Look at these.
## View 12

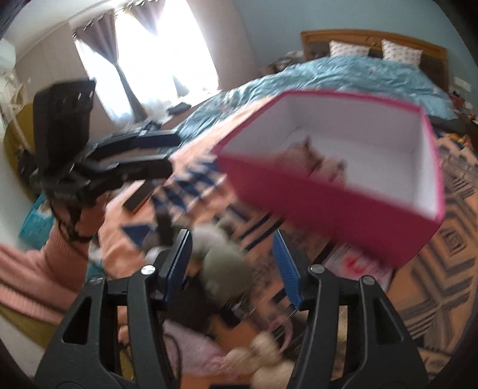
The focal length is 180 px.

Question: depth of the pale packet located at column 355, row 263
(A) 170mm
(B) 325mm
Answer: A

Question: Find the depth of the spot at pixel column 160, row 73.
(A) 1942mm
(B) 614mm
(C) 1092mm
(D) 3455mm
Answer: A

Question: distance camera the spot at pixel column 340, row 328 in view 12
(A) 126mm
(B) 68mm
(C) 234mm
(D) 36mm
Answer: A

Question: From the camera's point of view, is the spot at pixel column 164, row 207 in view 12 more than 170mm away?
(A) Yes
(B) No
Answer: A

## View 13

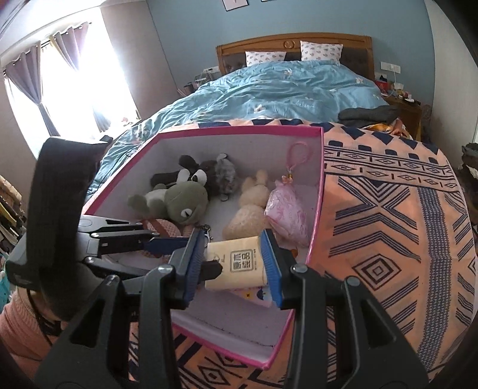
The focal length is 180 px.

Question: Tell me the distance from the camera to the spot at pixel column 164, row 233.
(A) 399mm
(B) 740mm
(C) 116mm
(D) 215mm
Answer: D

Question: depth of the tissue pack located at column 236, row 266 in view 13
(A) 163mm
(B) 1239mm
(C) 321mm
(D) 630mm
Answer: A

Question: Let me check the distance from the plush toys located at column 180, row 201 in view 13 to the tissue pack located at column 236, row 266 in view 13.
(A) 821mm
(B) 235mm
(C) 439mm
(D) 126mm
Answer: D

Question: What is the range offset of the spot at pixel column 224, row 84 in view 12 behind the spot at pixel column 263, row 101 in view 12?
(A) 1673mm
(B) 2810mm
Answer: A

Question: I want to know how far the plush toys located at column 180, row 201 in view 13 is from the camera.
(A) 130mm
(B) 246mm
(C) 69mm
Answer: B

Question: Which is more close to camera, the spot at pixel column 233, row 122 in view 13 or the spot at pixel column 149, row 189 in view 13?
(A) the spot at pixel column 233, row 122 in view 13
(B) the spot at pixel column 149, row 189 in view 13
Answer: B

